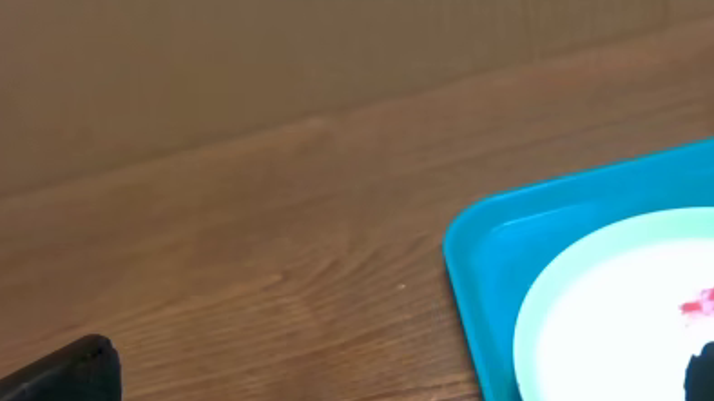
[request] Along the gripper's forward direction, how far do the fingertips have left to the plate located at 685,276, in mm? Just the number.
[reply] 177
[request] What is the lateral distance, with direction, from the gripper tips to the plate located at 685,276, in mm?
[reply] right: 146
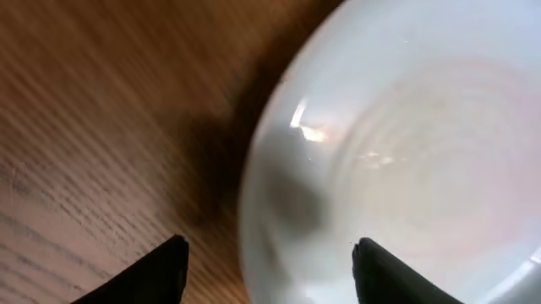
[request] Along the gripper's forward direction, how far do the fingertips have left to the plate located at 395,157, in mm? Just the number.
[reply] 31
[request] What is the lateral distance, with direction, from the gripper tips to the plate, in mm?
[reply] right: 52
